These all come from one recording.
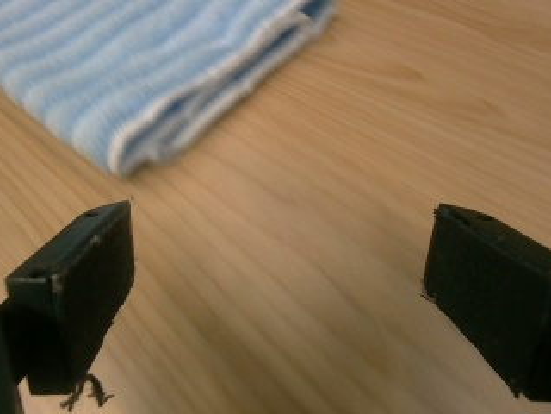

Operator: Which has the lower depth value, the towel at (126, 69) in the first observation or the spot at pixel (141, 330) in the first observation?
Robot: spot at pixel (141, 330) in the first observation
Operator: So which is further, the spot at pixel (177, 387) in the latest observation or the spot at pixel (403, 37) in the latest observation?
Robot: spot at pixel (403, 37) in the latest observation
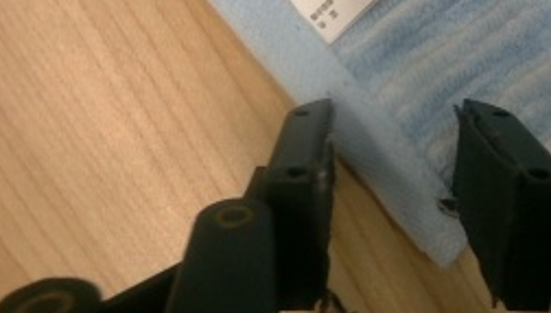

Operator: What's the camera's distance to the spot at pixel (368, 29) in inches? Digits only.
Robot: 4.3
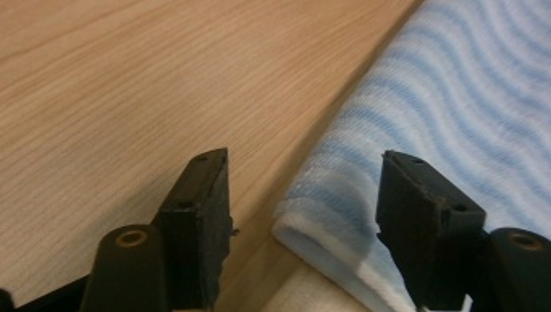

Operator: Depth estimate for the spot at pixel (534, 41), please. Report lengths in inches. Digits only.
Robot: 7.7
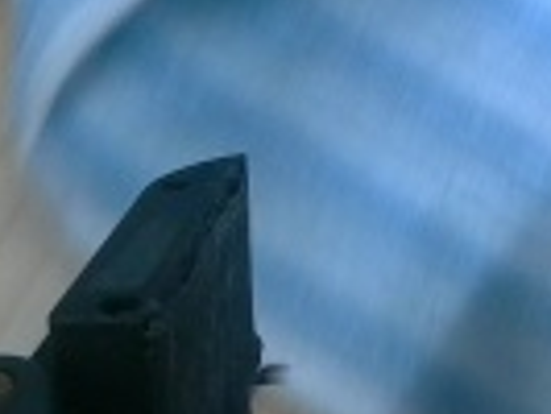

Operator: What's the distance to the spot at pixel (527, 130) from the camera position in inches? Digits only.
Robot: 5.5
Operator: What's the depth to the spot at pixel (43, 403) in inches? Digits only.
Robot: 2.8
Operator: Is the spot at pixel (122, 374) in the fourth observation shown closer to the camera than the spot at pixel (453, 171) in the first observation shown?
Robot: yes
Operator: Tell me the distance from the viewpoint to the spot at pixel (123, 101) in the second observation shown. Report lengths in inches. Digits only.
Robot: 4.6
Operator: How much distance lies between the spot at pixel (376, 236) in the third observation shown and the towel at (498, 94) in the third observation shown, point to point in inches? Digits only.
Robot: 4.6
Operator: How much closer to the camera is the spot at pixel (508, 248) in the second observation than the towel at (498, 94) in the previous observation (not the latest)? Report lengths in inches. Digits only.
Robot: 4.1
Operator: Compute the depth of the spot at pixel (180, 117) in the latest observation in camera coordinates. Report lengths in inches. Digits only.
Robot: 5.9
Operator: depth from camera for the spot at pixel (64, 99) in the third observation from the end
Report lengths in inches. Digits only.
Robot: 4.7
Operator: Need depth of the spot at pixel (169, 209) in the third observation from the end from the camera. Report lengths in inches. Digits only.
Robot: 4.6
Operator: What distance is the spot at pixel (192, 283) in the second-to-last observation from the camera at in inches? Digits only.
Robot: 2.8
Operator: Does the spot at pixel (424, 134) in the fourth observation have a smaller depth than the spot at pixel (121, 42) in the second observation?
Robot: no
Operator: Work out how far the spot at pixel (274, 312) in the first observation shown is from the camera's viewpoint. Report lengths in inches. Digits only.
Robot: 5.0
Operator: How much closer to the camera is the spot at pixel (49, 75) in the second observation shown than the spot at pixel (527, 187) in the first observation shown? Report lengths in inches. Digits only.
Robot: 1.4
